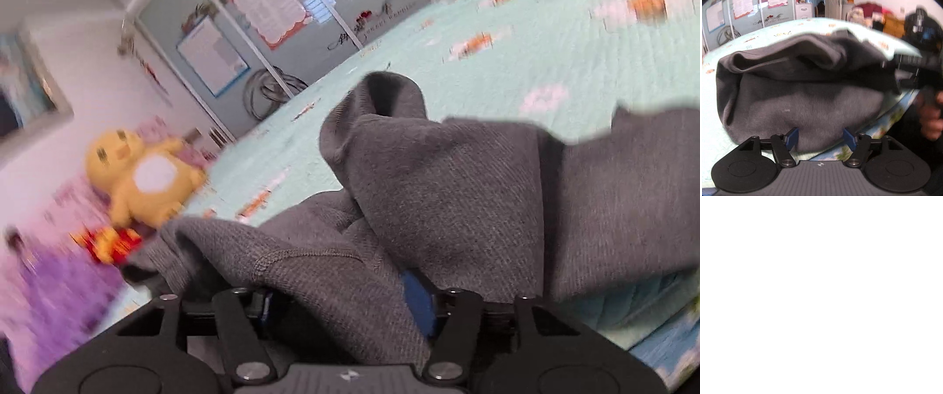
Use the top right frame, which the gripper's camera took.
The spot at pixel 857,31: less than 100 cm from camera? Return a boolean.
True
Given 180 cm, is the spot at pixel 897,20 nearer the camera than that? Return a boolean.
True
So how far away from us is the spot at pixel 877,124 in this picture?
16.9 cm
How far back from the lens is the spot at pixel 885,25?
106.7 cm
At what distance from the camera does the spot at pixel 754,18 appear?
139.4 cm
